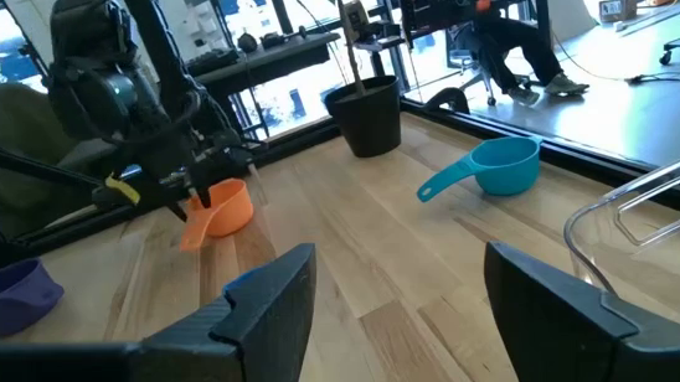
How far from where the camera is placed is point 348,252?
417 millimetres

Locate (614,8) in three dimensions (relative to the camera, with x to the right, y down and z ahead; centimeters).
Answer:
(239.4, -159.6, 331.1)

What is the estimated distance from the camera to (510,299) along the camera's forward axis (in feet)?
0.290

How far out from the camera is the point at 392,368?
275 mm

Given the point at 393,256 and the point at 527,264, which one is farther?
the point at 393,256

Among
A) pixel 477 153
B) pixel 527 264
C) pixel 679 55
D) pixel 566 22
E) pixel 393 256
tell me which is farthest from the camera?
pixel 566 22

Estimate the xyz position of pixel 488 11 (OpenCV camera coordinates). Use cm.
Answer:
(84.5, -102.1, 222.2)

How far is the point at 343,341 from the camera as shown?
31.2 centimetres

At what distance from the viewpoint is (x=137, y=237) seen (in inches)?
24.81

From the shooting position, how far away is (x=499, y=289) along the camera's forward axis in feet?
0.307

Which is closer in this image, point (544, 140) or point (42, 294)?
point (544, 140)

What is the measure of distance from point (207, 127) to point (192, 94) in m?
0.059

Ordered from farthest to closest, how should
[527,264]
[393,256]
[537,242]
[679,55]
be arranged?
[679,55], [393,256], [537,242], [527,264]

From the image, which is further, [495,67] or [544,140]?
[495,67]

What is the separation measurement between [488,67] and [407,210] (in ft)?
9.235

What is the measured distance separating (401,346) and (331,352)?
5.4cm

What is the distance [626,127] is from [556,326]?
2.577 metres

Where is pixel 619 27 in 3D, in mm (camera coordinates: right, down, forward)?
(2491, -1455, 3383)

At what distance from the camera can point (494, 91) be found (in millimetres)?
3213

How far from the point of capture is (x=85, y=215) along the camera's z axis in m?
0.751

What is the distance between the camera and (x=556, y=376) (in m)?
0.071

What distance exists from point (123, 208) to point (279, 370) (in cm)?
73.6

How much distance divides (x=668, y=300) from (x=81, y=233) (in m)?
0.796
